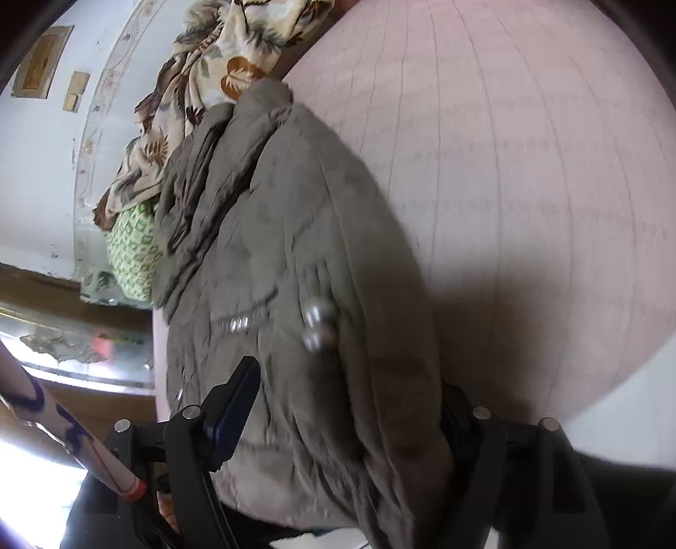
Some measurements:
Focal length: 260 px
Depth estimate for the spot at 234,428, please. I'd say 76 millimeters.
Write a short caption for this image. Padded garment lying before a black gripper
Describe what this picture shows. A wide-angle view from a gripper camera shows a grey-brown padded garment lying on a pale pink lined surface, with patterned fabrics at its far end and black gripper fingers in the foreground.
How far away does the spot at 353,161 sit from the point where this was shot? 165 millimeters from the camera.
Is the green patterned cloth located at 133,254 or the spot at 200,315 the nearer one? Looks like the spot at 200,315.
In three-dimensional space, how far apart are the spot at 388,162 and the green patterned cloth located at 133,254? About 867 millimeters, straight-line.
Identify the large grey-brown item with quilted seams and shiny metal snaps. It is a padded jacket or similar quilted garment.
